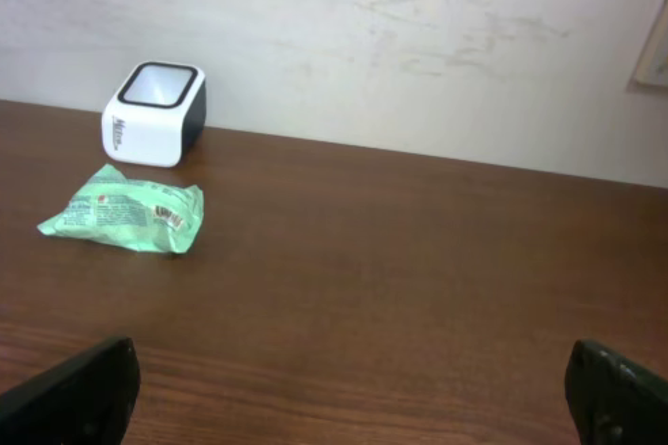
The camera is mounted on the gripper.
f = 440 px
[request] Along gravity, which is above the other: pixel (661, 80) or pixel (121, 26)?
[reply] pixel (661, 80)
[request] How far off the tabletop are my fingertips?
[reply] roughly 17.0 cm
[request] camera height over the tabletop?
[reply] roughly 24.7 cm
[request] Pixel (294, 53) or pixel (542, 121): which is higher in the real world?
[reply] pixel (294, 53)
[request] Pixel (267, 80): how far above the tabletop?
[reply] roughly 7.5 cm
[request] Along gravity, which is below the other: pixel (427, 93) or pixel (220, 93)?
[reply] pixel (220, 93)
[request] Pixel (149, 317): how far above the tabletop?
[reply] roughly 0.0 cm
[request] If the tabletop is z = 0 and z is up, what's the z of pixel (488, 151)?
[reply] roughly 1.9 cm
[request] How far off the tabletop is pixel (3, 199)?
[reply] roughly 0.0 cm
